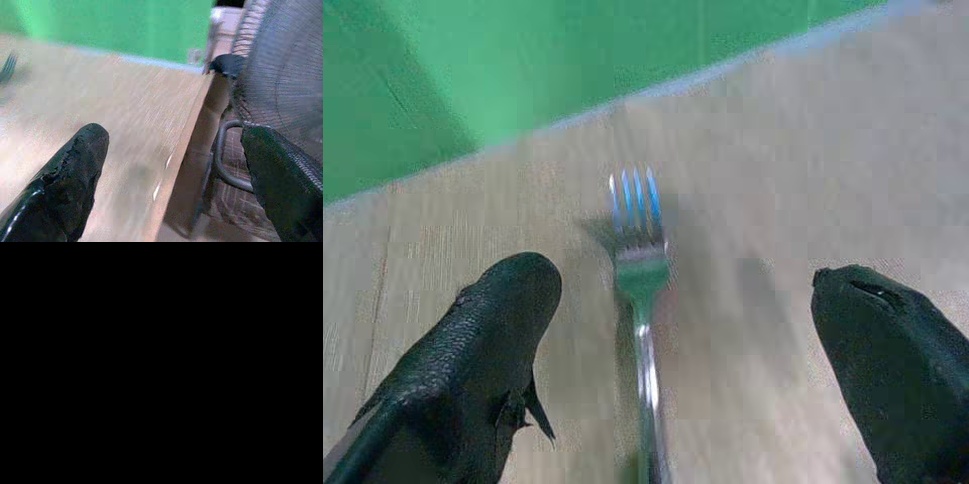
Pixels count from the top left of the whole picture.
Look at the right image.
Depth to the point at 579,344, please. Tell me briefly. 196 mm from the camera.
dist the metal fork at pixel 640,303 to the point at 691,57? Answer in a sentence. The distance is about 179 mm.
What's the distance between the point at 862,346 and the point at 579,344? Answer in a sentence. The distance is about 141 mm.
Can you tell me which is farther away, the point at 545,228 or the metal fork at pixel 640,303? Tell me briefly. Farther: the point at 545,228
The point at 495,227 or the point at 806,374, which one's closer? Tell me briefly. The point at 806,374, by the look of it.
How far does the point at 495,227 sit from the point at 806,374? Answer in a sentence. I'd say 190 mm.
